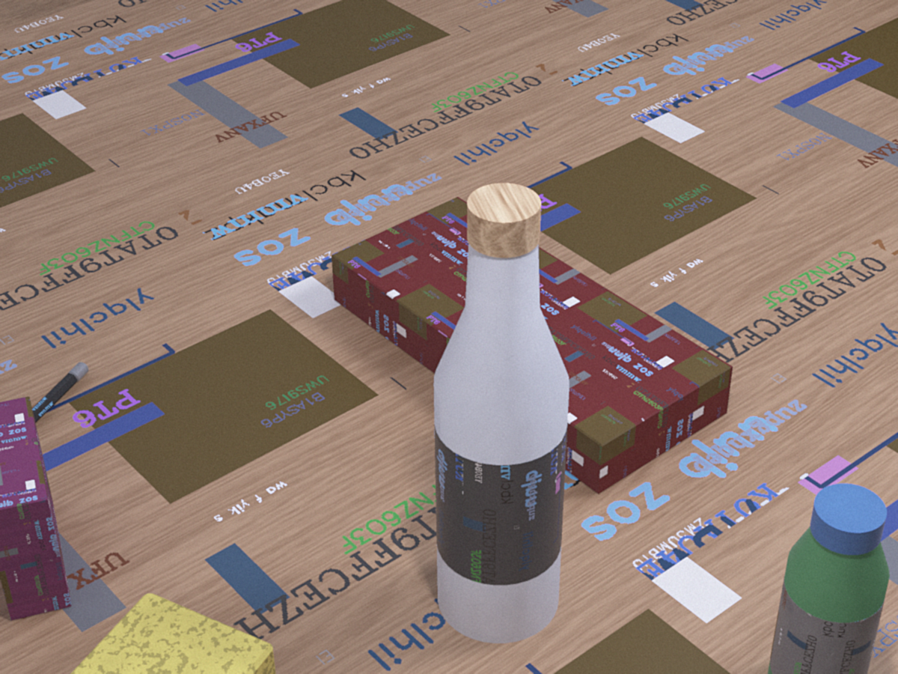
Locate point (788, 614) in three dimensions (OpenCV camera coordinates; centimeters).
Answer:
(14.9, 12.2, 68.1)

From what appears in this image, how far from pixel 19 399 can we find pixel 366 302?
0.775 ft

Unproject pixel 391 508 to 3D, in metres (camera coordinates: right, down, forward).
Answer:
(-0.030, 0.091, 0.822)

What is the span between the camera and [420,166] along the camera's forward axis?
3.606ft

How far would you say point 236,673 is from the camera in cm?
68.4

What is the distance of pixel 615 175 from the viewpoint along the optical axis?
1.087 meters

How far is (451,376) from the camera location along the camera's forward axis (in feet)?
2.195

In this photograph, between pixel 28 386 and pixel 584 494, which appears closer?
pixel 584 494

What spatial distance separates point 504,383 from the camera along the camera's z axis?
2.156ft

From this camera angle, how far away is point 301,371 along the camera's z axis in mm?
915

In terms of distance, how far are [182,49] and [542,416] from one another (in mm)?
686

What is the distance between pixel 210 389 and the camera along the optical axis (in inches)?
35.53

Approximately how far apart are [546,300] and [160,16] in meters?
0.545

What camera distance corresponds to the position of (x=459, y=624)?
749 millimetres

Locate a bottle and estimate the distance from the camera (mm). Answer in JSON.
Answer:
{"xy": [833, 587], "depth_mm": 656}

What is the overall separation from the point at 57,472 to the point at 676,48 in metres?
0.636

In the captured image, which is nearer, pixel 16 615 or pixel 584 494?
pixel 16 615

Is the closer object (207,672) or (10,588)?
(207,672)
